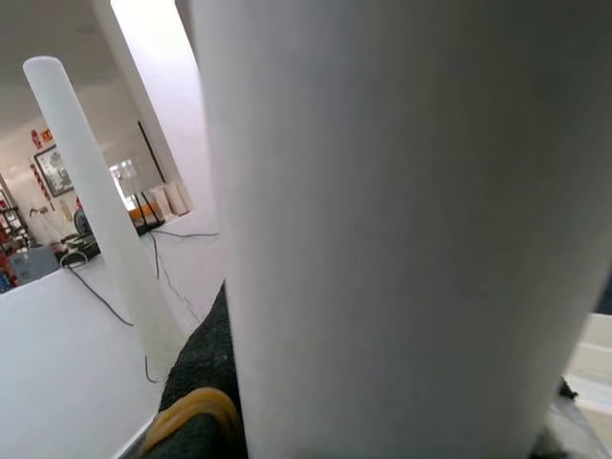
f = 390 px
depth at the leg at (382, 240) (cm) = 5.0
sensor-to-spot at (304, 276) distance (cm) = 5.4
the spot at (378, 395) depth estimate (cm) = 5.9
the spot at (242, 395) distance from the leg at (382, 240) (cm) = 4.1
